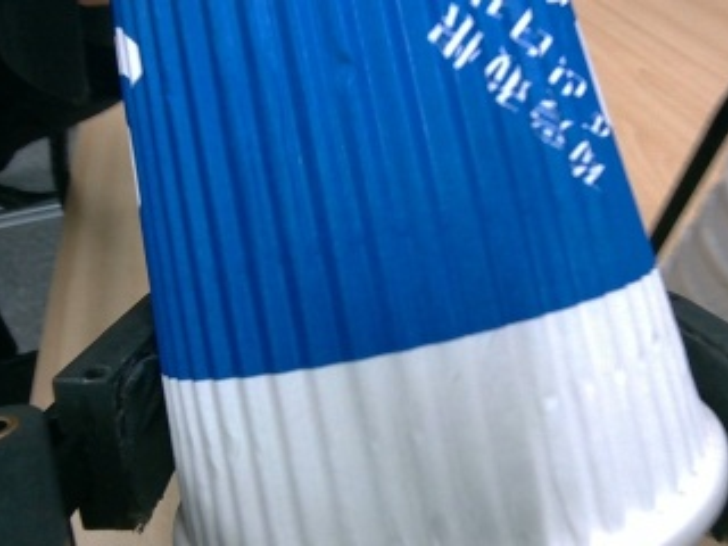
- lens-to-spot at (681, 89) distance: 35.5 centimetres
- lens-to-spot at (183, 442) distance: 6.1 centimetres
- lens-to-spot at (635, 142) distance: 31.4 centimetres
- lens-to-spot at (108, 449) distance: 6.2 centimetres
